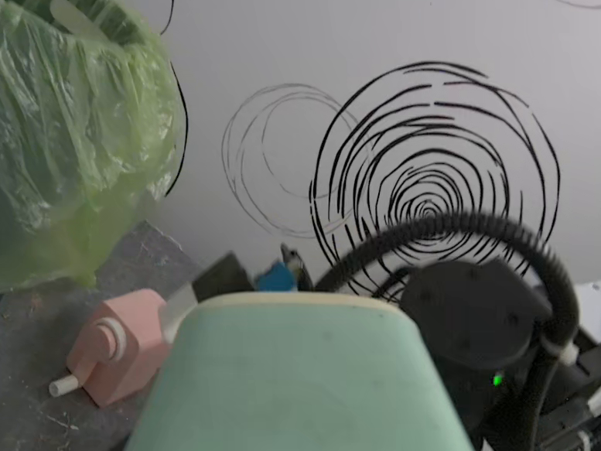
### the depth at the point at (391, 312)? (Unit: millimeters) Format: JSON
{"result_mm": 109}

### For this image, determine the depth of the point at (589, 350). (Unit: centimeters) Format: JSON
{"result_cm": 31.1}

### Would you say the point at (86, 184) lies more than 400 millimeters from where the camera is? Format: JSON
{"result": false}

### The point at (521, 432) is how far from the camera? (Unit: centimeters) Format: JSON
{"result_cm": 26.2}

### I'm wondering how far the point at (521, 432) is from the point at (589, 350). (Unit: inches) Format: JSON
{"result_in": 3.3}

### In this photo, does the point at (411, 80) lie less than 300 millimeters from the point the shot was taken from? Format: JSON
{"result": false}

